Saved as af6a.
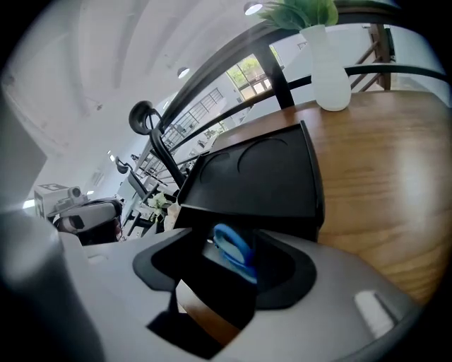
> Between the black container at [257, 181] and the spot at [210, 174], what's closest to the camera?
The black container at [257, 181].
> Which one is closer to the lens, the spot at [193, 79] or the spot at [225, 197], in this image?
The spot at [225, 197].
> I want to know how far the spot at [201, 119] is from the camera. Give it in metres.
~5.701 m.
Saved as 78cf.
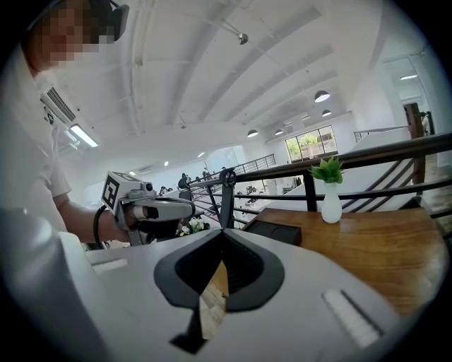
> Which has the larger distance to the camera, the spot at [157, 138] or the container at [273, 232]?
The spot at [157, 138].
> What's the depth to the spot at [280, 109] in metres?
~4.883 m.
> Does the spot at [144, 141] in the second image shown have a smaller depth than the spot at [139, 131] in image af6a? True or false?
False.
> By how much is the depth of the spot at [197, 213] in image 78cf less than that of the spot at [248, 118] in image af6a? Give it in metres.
0.636 m.
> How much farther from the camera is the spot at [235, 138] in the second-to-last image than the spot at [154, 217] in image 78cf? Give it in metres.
0.214 m.
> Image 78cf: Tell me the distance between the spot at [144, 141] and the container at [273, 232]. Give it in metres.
~4.856 m.
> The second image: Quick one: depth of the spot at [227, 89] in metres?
~2.986 m.
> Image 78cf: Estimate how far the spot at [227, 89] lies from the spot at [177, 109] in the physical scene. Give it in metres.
~1.813 m.
